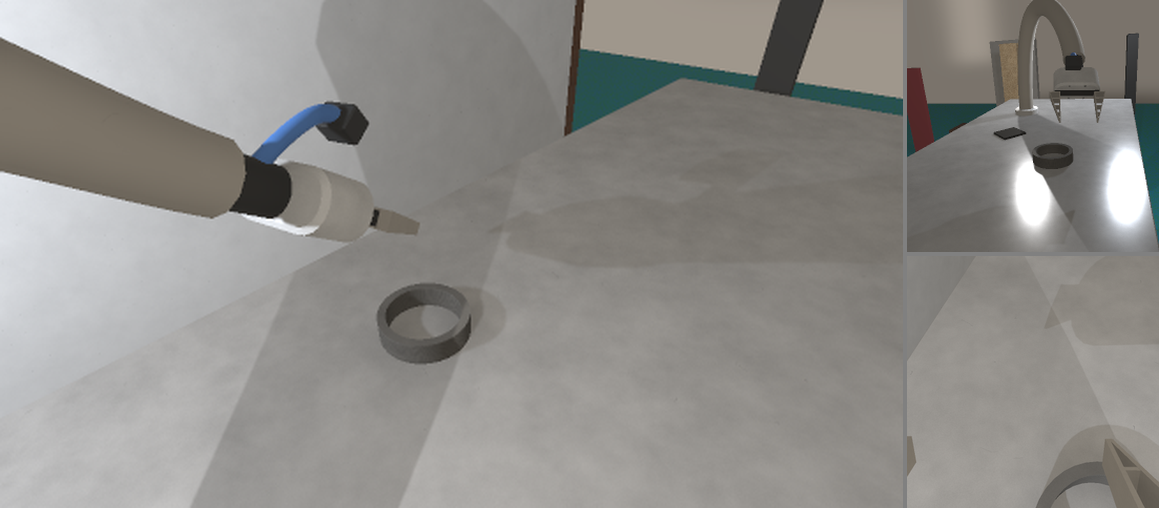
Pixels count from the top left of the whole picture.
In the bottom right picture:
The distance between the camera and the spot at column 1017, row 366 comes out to twenty-five centimetres.
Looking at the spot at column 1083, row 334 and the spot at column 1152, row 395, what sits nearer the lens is the spot at column 1152, row 395.
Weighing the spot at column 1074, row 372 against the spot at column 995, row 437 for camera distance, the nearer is the spot at column 995, row 437.
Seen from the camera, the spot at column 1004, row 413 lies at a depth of twenty-two centimetres.
